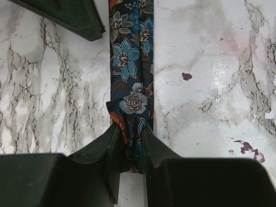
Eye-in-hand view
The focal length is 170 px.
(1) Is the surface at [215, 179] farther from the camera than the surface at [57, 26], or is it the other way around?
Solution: the surface at [57, 26]
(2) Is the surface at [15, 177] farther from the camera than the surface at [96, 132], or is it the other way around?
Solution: the surface at [96, 132]
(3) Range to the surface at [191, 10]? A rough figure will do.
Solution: approx. 174 mm
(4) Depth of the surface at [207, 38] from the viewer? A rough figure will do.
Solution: approx. 164 mm
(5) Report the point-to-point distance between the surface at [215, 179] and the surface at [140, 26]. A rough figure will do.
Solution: approx. 166 mm
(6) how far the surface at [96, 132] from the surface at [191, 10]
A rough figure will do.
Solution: approx. 157 mm
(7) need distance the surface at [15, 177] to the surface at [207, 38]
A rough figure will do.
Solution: approx. 179 mm
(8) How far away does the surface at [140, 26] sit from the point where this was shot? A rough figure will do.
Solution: approx. 168 mm
